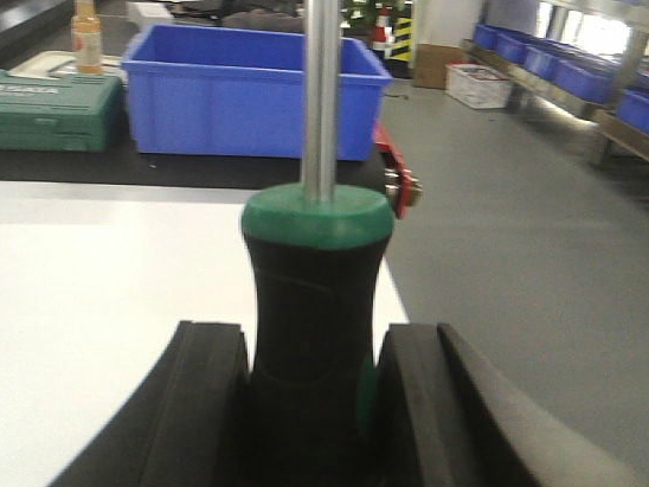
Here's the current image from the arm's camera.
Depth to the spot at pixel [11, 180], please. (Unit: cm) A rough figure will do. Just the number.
100
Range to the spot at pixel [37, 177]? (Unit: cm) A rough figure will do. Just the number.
101
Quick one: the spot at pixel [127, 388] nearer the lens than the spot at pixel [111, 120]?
Yep
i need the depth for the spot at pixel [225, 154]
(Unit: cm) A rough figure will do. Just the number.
107
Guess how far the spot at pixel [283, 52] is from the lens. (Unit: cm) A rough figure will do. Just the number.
129
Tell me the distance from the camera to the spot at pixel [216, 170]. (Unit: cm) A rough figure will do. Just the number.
106
